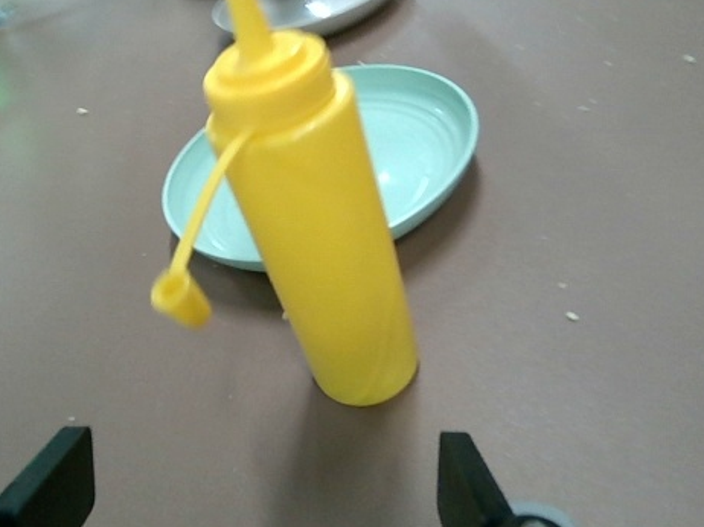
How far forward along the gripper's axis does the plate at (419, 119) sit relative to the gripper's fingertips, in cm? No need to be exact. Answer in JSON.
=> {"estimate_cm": 23}
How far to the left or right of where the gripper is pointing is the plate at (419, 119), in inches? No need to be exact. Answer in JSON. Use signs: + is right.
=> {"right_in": 3}
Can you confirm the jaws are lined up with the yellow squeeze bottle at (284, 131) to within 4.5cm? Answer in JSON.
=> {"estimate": false}
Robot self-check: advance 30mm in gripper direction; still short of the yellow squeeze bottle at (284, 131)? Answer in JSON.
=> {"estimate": false}
